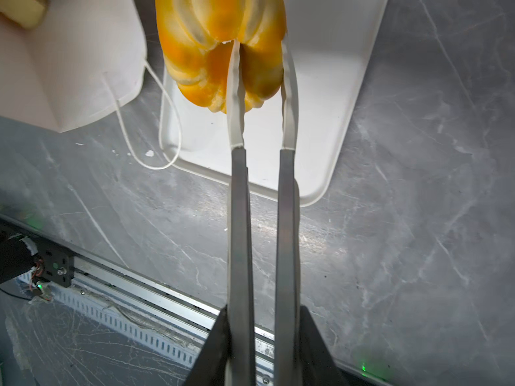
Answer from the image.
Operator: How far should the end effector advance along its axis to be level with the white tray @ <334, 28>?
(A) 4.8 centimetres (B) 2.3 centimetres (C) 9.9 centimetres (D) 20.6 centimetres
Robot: D
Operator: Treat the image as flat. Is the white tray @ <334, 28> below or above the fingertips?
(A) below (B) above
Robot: B
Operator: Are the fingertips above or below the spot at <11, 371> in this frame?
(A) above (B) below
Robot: A
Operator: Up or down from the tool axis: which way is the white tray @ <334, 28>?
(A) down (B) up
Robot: B
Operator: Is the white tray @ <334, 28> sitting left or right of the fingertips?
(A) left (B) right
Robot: B
